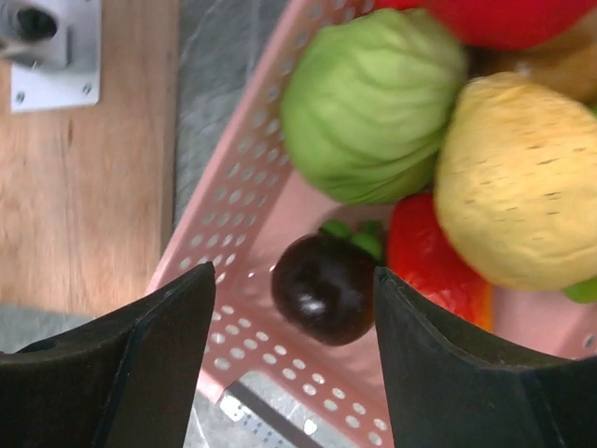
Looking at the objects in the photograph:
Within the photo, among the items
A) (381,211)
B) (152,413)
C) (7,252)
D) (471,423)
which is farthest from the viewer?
(7,252)

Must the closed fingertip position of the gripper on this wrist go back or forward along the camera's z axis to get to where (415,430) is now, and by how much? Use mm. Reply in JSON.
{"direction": "back", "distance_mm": 60}

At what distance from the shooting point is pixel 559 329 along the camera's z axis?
221 millimetres

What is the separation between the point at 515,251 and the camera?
0.152 m

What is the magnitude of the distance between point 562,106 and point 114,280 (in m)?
0.310

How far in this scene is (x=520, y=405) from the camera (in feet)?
0.160

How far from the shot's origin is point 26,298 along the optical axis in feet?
1.163

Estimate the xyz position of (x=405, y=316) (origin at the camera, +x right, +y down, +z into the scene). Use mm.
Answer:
(26, 23, 98)

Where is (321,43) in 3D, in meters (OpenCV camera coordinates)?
(0.010, -0.079, 0.175)

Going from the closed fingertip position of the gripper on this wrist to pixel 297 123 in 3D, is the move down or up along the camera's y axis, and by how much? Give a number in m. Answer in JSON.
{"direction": "up", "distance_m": 0.063}

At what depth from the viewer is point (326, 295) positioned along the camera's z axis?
207 mm

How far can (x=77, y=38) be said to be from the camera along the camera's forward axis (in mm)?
328

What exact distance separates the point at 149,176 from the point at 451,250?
22.2 cm

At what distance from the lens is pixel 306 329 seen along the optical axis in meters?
0.214

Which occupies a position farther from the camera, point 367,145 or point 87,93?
point 87,93

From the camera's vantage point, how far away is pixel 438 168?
0.563ft

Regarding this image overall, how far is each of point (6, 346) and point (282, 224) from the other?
0.998ft

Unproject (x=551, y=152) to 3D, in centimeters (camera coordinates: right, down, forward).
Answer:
(8.8, -2.5, 13.7)

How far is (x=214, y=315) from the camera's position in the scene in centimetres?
25.9

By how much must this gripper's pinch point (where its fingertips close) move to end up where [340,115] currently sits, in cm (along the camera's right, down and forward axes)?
(2.0, -6.4, 2.0)

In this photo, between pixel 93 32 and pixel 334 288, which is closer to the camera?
pixel 334 288

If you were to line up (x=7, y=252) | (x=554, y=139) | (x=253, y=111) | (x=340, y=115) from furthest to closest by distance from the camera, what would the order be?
(x=7, y=252) > (x=253, y=111) > (x=340, y=115) > (x=554, y=139)

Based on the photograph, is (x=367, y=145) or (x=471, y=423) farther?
(x=367, y=145)

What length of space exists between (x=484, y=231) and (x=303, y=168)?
0.086m

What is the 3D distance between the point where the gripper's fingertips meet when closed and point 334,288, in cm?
6.3

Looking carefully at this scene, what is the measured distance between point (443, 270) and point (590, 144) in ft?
0.277

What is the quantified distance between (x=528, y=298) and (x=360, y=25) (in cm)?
17.4
